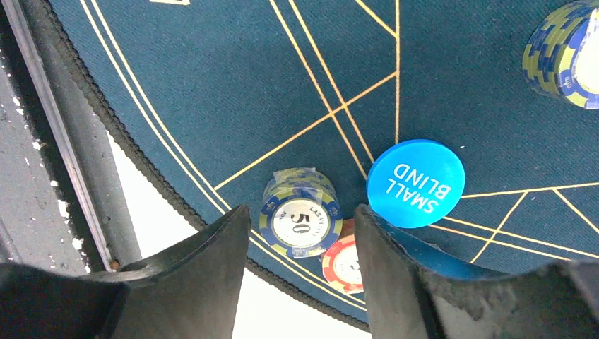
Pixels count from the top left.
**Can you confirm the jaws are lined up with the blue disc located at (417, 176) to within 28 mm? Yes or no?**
no

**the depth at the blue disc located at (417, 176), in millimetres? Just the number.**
155

